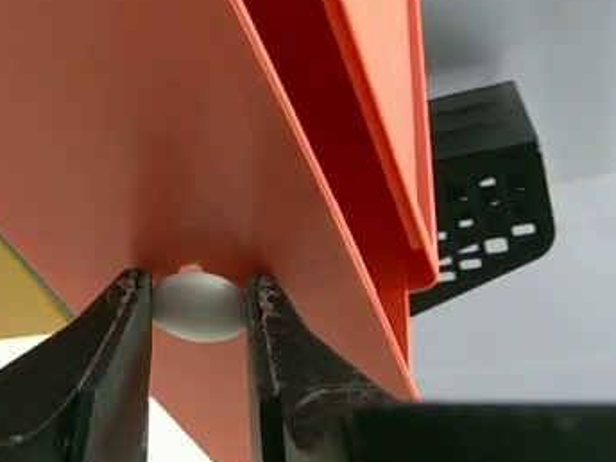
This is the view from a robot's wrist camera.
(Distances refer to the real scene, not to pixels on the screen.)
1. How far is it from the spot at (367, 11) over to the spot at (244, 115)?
about 10.5 cm
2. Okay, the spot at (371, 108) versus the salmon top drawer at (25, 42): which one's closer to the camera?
the salmon top drawer at (25, 42)
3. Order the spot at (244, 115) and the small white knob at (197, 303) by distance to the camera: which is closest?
the spot at (244, 115)
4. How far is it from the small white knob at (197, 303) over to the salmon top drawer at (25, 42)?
about 6.3 cm
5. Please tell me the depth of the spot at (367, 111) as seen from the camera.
about 19.3 cm
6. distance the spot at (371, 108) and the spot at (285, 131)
about 7.1 cm
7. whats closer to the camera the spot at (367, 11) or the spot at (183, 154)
the spot at (183, 154)
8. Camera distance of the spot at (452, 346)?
about 100.0 cm
